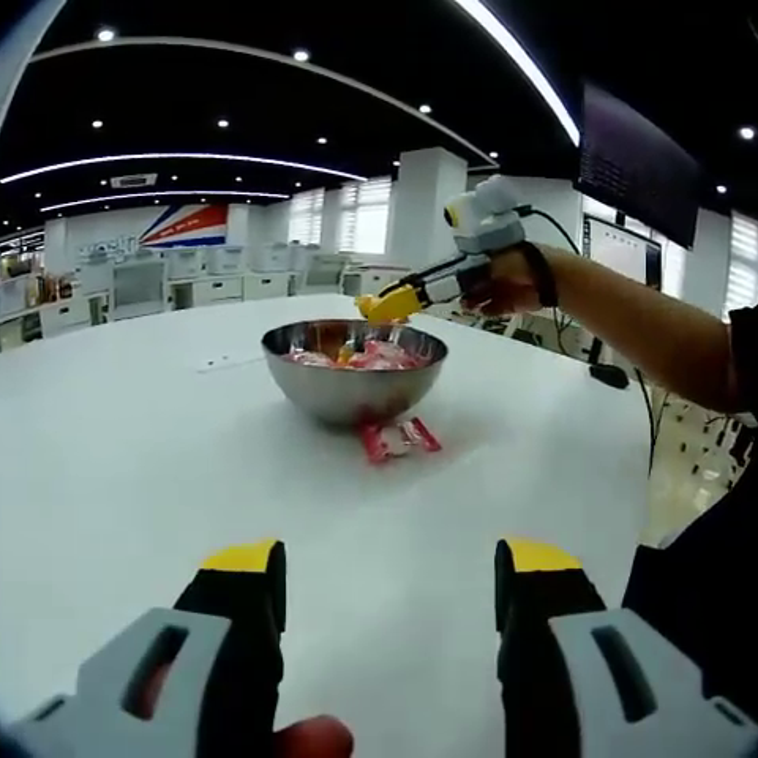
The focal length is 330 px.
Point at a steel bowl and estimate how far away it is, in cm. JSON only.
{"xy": [354, 387], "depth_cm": 27.7}
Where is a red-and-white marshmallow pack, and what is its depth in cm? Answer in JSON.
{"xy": [401, 441], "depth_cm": 31.0}
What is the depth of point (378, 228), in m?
5.360
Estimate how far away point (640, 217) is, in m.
0.685
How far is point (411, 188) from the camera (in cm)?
402.7
